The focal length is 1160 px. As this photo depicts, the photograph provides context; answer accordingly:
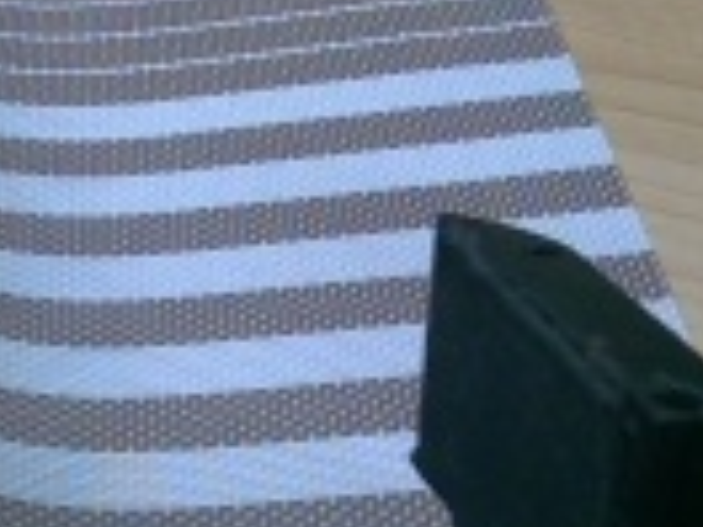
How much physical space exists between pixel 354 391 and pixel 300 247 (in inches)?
1.37

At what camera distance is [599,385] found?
8.0cm

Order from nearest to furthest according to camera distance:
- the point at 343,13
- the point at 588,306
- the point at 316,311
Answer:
the point at 588,306 < the point at 316,311 < the point at 343,13

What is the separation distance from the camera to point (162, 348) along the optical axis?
0.711 feet

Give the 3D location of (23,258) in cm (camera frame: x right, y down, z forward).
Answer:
(-6.7, -0.1, 23.0)

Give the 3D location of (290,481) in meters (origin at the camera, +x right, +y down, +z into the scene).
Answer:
(-0.011, 0.037, 0.200)

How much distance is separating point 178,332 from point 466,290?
0.420ft

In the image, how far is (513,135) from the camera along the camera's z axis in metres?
0.255

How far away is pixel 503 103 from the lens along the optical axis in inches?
10.28

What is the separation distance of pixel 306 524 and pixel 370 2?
0.451 feet

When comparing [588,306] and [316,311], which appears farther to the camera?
[316,311]

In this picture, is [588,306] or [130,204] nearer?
[588,306]

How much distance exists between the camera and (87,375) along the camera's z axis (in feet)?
0.697

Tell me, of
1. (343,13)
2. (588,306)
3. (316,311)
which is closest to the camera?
(588,306)

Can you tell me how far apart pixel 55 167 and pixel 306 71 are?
2.43 inches

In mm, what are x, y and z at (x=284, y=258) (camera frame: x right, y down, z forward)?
(-14, -1, 232)

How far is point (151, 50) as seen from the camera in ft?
0.891

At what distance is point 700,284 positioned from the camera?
23.2cm

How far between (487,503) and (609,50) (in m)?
0.195

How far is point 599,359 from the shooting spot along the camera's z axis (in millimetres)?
83

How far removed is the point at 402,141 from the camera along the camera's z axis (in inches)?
9.98

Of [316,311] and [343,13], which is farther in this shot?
[343,13]

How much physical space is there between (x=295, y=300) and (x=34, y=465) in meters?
0.059
